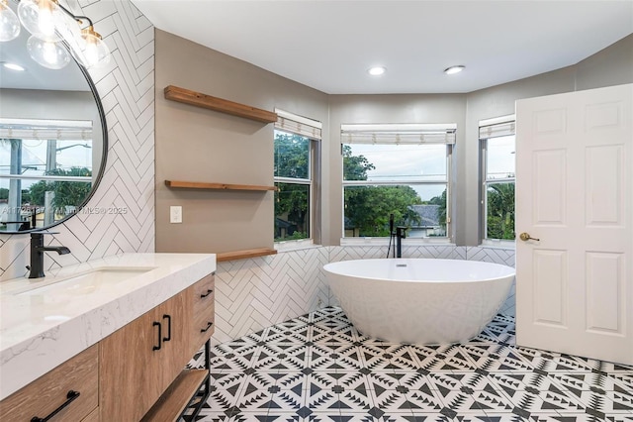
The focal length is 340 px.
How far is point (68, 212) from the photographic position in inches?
69.8

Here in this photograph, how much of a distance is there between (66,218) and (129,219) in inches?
17.7

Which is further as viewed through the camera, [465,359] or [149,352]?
[465,359]

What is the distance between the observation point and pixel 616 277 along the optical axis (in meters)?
2.46

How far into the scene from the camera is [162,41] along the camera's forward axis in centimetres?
248

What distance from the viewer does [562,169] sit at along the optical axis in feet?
8.64

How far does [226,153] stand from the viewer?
2887mm

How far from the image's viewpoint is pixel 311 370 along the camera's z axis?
238 centimetres

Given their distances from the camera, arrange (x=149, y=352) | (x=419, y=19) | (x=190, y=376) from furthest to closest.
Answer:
1. (x=419, y=19)
2. (x=190, y=376)
3. (x=149, y=352)

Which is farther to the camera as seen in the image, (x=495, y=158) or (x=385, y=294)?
(x=495, y=158)

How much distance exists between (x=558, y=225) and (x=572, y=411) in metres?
1.34

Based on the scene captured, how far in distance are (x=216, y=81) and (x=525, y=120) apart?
2.56 m

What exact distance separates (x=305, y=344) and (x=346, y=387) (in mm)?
741

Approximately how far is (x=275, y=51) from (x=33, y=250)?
7.27 ft

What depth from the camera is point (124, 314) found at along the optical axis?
111 cm

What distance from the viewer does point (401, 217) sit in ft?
13.1

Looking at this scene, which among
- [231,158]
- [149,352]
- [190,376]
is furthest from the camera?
[231,158]

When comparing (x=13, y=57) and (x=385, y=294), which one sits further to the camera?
(x=385, y=294)

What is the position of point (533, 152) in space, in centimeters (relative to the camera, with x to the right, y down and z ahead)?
(175, -48, 274)

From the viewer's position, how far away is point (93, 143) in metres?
1.91

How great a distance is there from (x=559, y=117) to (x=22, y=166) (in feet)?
11.3

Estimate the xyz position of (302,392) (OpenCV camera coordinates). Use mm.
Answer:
(-89, 1127, 2105)

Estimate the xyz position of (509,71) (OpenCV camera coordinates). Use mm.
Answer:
(1847, -1328, 3240)
